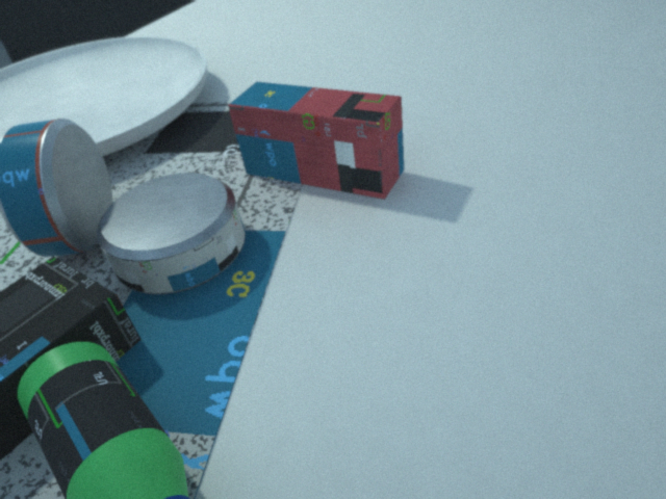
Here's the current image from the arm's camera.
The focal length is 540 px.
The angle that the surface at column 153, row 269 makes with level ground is 90°.
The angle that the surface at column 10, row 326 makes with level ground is 0°.
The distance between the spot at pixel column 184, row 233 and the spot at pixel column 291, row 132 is 4 inches.
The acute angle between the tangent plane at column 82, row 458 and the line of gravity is 69°.
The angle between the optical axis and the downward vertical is 49°.
